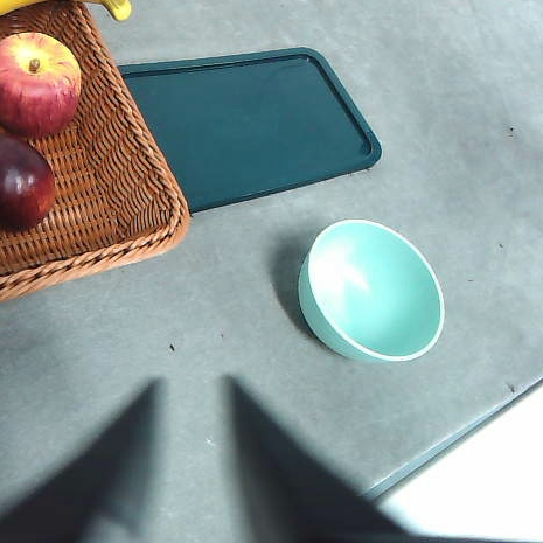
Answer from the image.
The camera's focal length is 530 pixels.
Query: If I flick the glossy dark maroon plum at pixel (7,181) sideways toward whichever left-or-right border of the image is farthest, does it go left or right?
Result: Right.
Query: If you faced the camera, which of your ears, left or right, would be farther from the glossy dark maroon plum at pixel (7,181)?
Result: Left.
